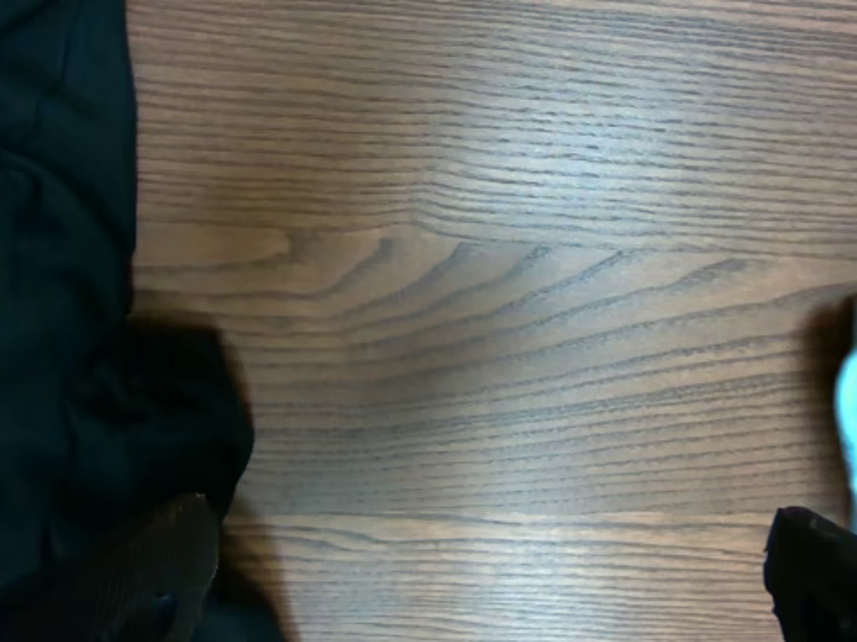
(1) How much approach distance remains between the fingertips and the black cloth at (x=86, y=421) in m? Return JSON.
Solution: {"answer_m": 0.095}
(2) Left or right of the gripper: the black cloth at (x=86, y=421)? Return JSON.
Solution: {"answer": "left"}
